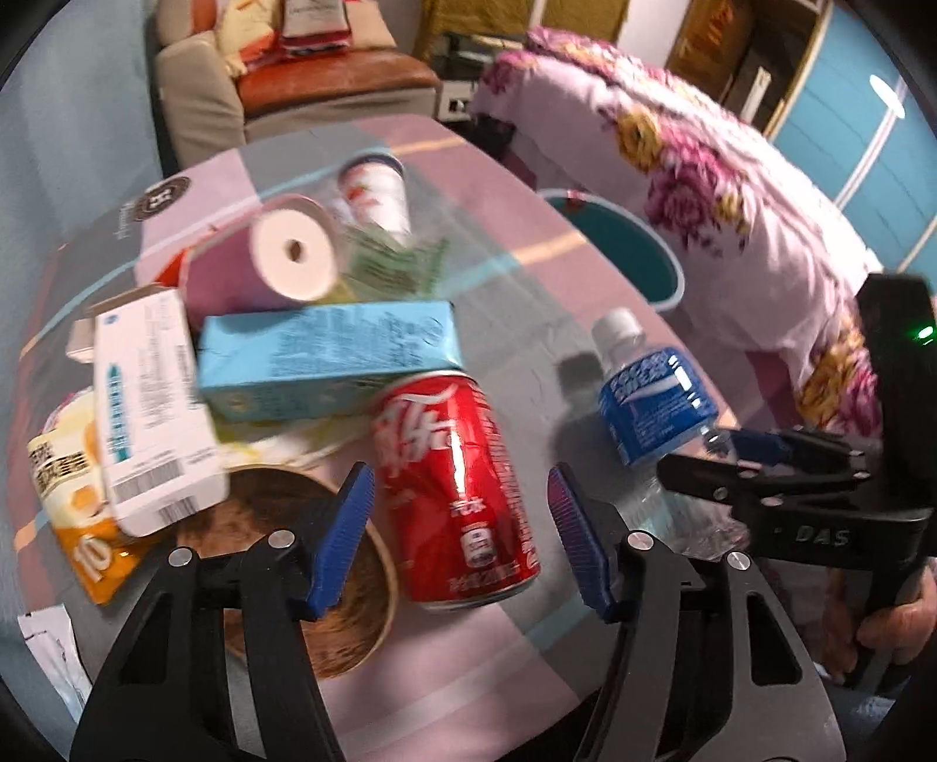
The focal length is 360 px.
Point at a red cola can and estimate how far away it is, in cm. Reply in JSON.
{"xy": [460, 486], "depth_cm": 12.6}
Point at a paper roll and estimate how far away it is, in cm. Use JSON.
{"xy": [281, 257], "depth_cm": 12.7}
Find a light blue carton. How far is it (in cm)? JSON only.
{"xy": [328, 357], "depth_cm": 13.5}
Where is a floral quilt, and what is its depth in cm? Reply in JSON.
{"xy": [732, 193], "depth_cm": 36.8}
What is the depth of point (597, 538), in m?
0.076
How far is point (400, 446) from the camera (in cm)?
13.5
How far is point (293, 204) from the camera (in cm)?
12.9
